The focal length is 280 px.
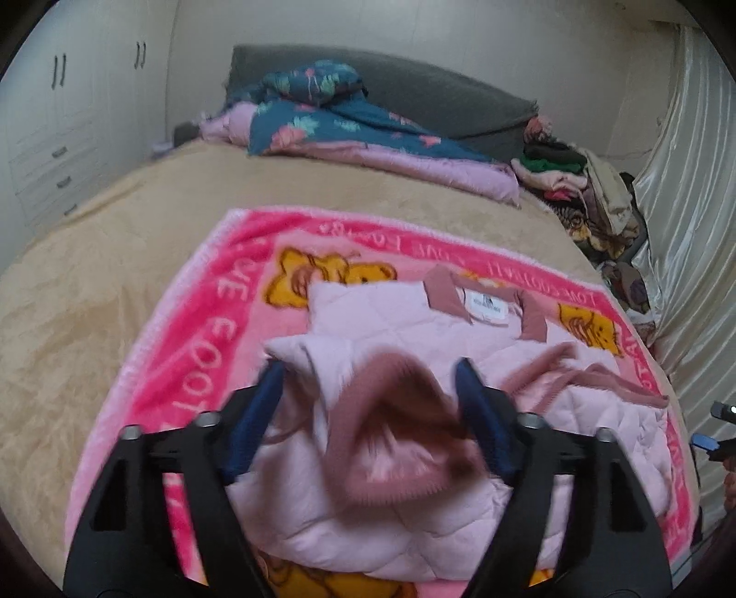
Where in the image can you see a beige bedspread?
[91, 294]

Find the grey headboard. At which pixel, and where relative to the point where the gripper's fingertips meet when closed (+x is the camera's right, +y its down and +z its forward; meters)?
(450, 96), offset (0.538, -1.319, 1.345)

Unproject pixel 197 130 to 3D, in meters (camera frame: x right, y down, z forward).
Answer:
(-1.115, -1.058, 1.375)

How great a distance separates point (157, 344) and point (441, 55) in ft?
7.226

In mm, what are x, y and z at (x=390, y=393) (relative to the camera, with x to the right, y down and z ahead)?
(10, 43, 117)

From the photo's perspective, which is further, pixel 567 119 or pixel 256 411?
pixel 567 119

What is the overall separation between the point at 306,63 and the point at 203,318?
1.804 meters

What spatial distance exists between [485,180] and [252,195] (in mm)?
934

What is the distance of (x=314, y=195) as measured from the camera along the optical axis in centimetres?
77.2

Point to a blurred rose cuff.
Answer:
(391, 442)

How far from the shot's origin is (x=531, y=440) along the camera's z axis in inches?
2.38

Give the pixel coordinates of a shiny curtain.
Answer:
(690, 239)

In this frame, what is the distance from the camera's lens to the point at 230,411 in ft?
0.241

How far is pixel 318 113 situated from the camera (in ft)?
3.426

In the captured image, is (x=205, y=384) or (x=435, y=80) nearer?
(x=205, y=384)

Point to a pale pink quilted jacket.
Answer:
[413, 520]

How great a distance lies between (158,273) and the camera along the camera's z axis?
1.349ft

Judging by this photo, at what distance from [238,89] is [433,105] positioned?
4.295 ft

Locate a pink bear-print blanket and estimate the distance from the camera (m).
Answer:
[198, 349], 0.301 m

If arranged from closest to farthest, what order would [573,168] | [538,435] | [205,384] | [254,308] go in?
[538,435] < [205,384] < [254,308] < [573,168]

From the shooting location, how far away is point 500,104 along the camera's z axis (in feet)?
4.828

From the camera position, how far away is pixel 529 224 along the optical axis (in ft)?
3.249

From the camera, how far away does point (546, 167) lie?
133.3 centimetres
